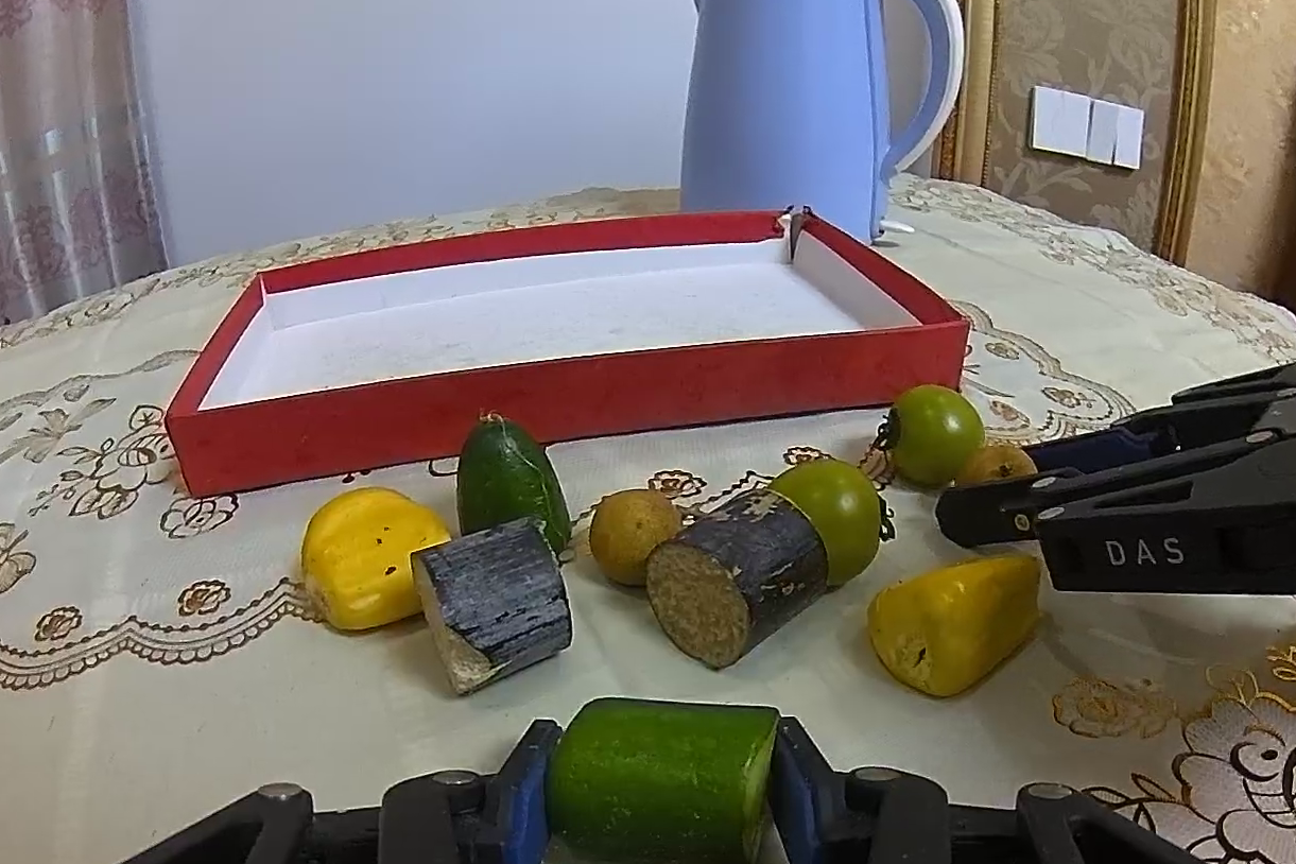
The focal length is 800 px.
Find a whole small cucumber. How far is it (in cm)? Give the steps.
Pixel: (510, 482)
Endpoints: (457, 467), (564, 497)
Span in the image = √((564 − 457)² + (497 − 467)²) = 111 px
Actual span ≈ 3.1 cm
Distance from the camera = focal length × actual span / span in the image = 800 × 3.1 / 111 = 22.3 cm
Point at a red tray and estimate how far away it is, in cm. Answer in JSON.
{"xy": [566, 408], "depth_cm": 27.5}
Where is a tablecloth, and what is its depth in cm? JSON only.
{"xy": [35, 694], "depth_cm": 17.2}
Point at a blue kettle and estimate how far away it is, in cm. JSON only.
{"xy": [794, 89], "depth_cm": 46.1}
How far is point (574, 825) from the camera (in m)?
0.130
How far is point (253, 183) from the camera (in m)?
1.058
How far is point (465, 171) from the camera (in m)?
1.076
